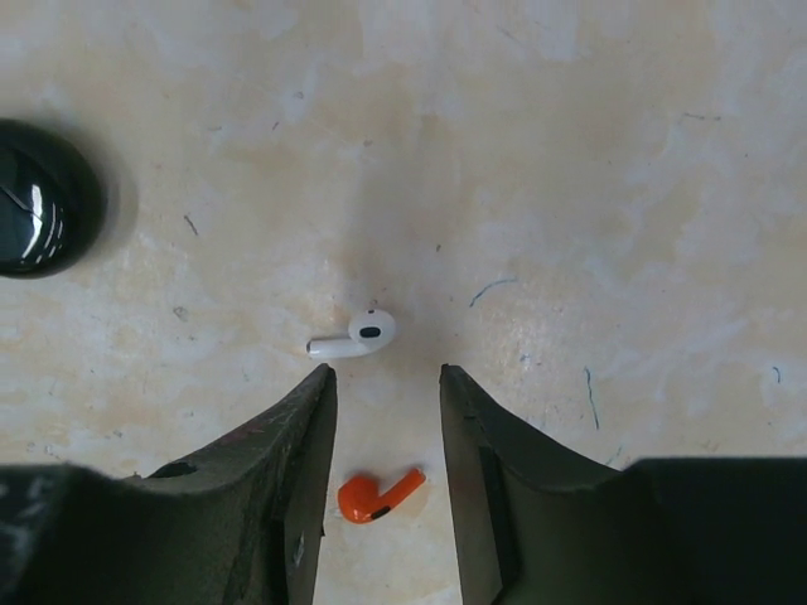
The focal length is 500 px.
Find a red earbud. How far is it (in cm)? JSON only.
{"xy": [362, 504], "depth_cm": 17.6}
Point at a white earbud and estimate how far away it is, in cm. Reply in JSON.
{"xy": [371, 330], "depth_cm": 16.8}
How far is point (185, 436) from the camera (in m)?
0.183
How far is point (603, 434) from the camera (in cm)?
18.0
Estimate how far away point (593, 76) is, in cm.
15.4
